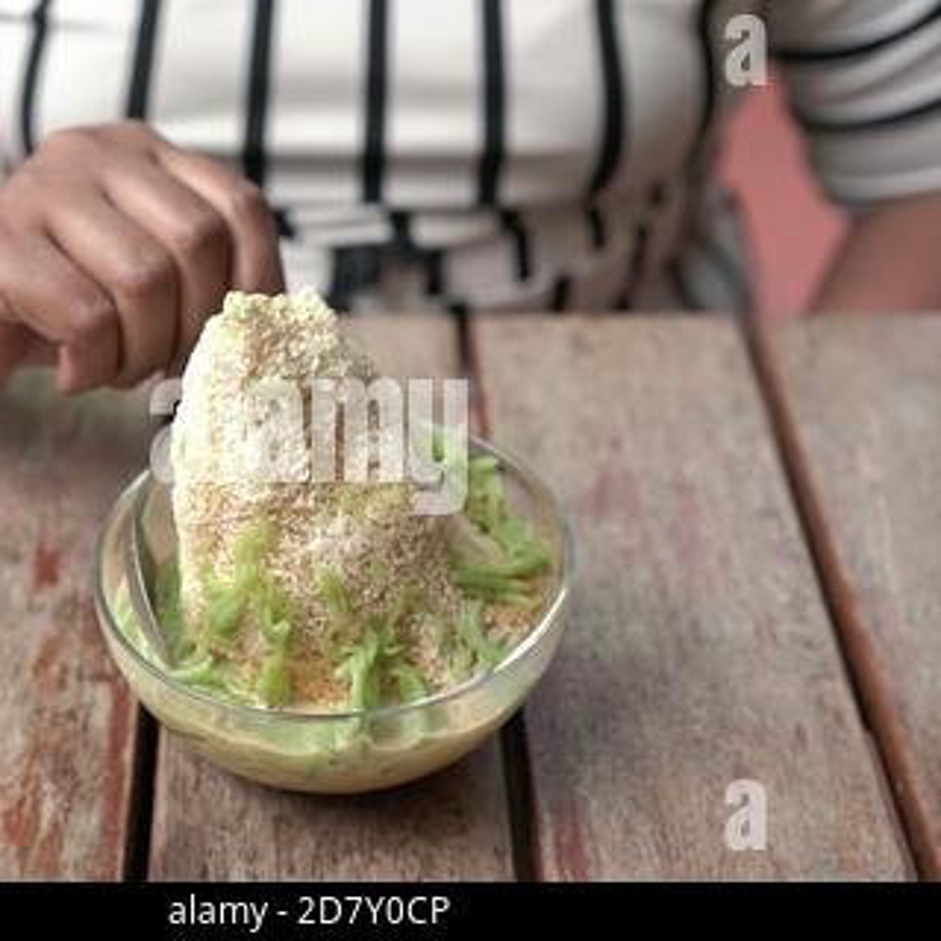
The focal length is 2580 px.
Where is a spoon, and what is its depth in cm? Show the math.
Pixel: (145, 577)
Opposite edges: (145, 486), (166, 666)
Size in pixels = √((166 − 145)² + (666 − 486)²) = 181 px
Real size ≈ 5.2 cm
Depth = focal length × real size ÷ size in pixels = 2580 × 5.2 ÷ 181 = 74.1 cm
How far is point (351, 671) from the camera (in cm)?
69.7
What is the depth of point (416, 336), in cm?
91.8
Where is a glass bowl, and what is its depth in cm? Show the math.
Pixel: (336, 733)
Opposite edges: (130, 686), (554, 651)
Size in pixels = √((554 − 130)² + (686 − 651)²) = 425 px
Real size ≈ 11.4 cm
Depth = focal length × real size ÷ size in pixels = 2580 × 11.4 ÷ 425 = 69.2 cm
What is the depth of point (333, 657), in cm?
70.3
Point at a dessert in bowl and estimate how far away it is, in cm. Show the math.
Pixel: (330, 571)
Opposite edges: (183, 383), (477, 742)
Size in pixels = √((477 − 183)² + (742 − 383)²) = 464 px
Real size ≈ 12.6 cm
Depth = focal length × real size ÷ size in pixels = 2580 × 12.6 ÷ 464 = 70.1 cm
